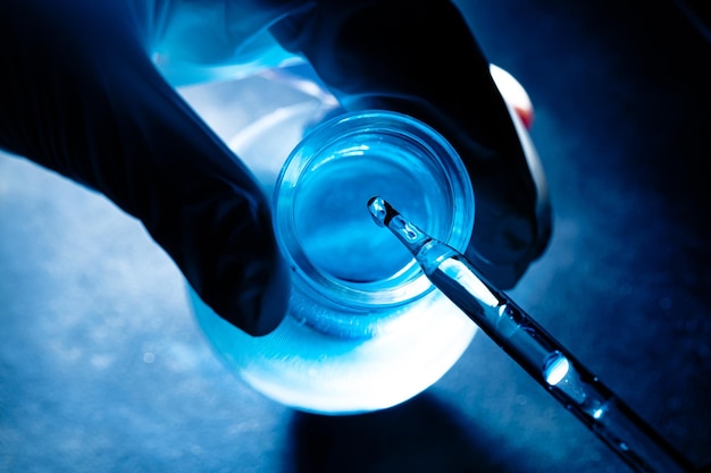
Operator: With the gripper opened to 10 cm, will the glass flask fit between the fingers? Reply YES or NO.
Robot: YES
Operator: please estimate depth for the pipette tip @ 396,224
Roughly is fine.
Robot: It's 15 cm away.
